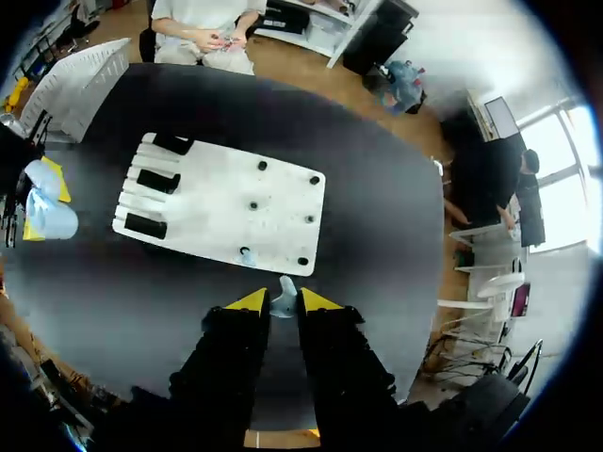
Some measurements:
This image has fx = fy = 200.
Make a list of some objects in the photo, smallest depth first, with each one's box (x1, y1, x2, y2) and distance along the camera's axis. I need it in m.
1. white board: [113, 134, 326, 276]; 0.253 m
2. clear plastic bag: [381, 60, 425, 114]; 1.276 m

